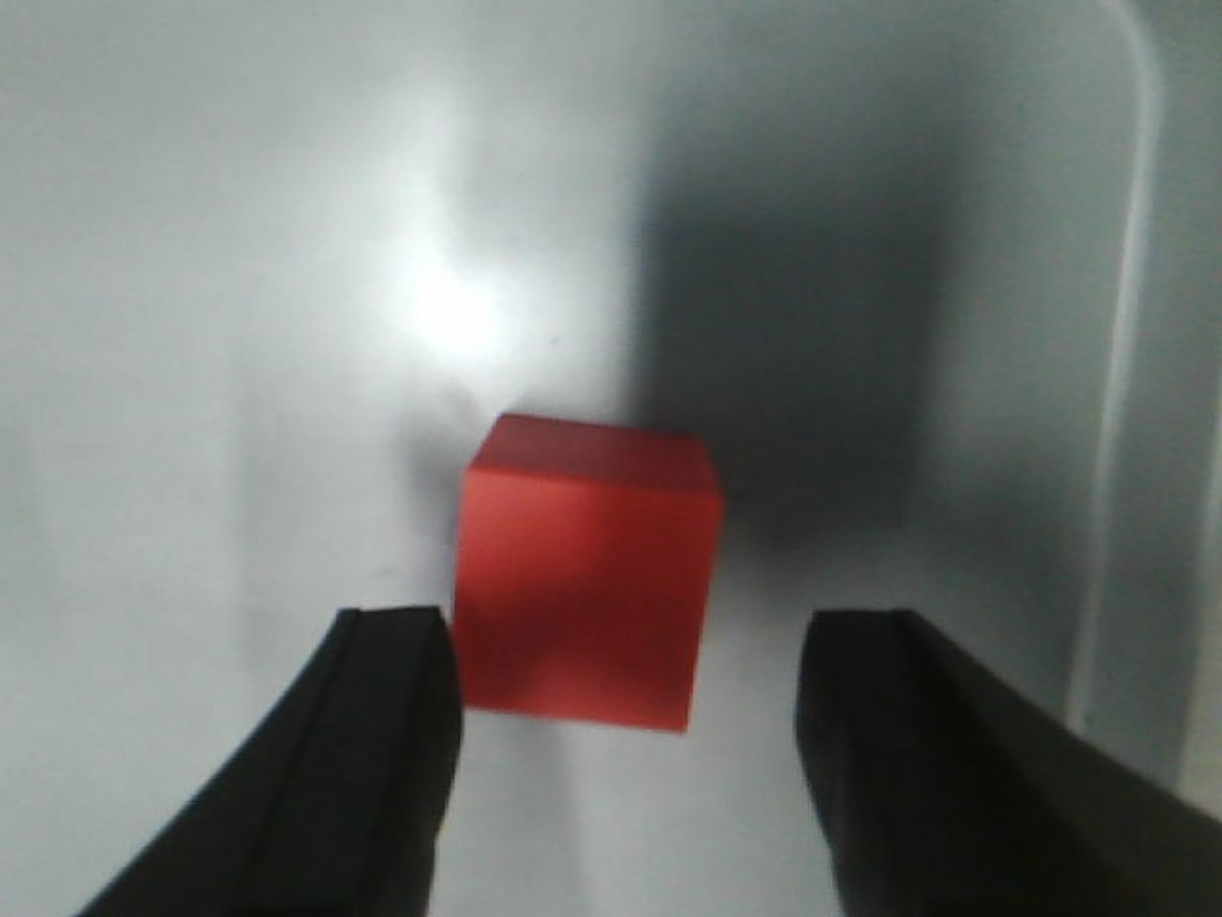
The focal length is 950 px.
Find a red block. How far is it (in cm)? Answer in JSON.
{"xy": [587, 524], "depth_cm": 12.9}
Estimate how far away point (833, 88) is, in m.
0.15
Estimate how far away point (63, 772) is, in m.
0.18
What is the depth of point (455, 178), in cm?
15.7
